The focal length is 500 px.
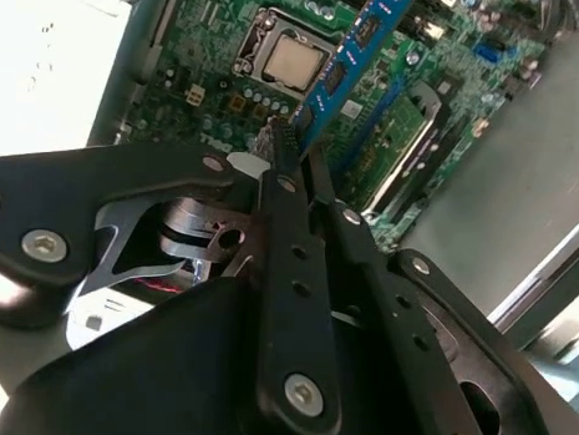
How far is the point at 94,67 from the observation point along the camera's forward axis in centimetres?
20.2

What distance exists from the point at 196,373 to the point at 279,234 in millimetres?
37

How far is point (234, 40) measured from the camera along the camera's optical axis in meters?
0.336

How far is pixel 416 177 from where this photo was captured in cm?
40.1

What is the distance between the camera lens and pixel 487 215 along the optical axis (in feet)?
1.162

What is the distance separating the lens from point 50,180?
0.277ft

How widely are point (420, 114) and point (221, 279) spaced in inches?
9.79

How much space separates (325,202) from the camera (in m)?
0.139

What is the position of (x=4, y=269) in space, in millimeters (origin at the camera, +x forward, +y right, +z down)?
(67, -40, 7)

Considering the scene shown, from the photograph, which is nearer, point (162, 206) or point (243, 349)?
point (243, 349)

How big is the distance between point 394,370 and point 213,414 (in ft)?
0.103

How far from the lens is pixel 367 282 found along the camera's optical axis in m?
0.102

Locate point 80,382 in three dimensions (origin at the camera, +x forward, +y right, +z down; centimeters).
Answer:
(6.1, -2.6, 2.1)

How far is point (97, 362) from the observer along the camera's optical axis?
0.065 metres

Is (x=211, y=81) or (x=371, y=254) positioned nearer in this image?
(x=371, y=254)

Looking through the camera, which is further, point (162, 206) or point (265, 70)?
point (265, 70)

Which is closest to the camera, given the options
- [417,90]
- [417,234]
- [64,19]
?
[64,19]

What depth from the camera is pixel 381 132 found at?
350 millimetres

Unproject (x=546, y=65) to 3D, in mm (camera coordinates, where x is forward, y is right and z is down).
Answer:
(347, 178, -106)

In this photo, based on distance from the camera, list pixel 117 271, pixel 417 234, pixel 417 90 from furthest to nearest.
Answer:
pixel 417 234 > pixel 417 90 > pixel 117 271

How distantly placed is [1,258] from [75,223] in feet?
0.047

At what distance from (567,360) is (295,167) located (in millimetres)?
530

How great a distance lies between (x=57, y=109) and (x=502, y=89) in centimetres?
30.1
